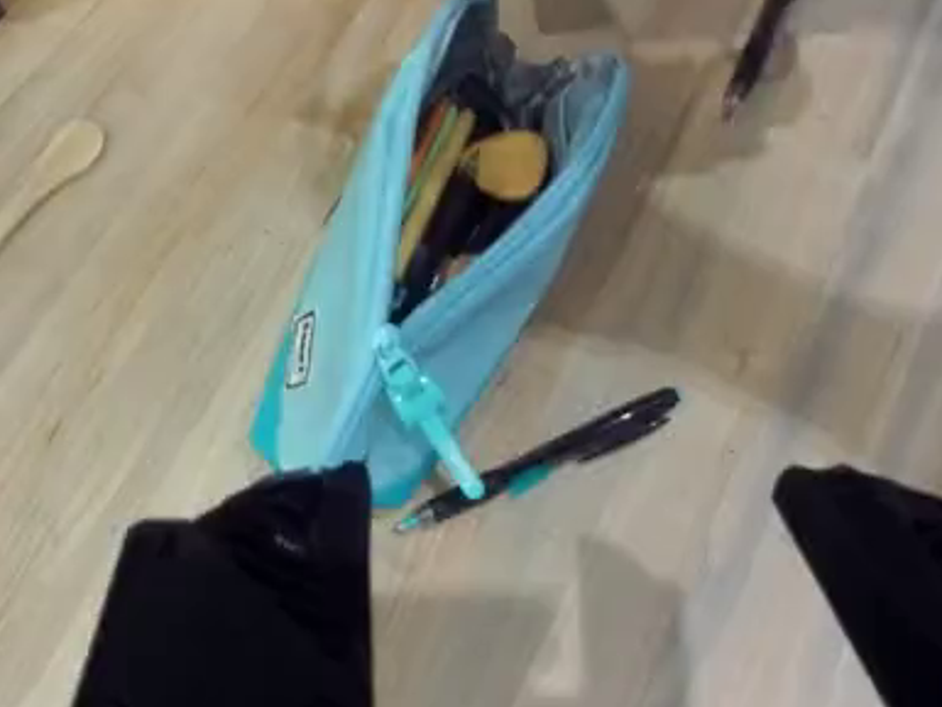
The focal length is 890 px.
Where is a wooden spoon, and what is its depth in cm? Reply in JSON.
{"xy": [74, 150], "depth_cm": 44.7}
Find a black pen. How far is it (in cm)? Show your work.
Position in the image: (639, 419)
Opposite edges: (411, 530), (679, 398)
Size in pixels = sqrt((679 - 411)^2 + (530 - 398)^2) = 299 px
Physical size ≈ 13.7 cm
Distance from the camera = focal length * physical size / size in pixels = 890 * 13.7 / 299 = 40.8 cm
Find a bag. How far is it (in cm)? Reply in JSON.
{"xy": [373, 390], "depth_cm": 32.7}
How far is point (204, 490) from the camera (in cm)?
40.4
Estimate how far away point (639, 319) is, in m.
0.431
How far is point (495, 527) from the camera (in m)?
0.401
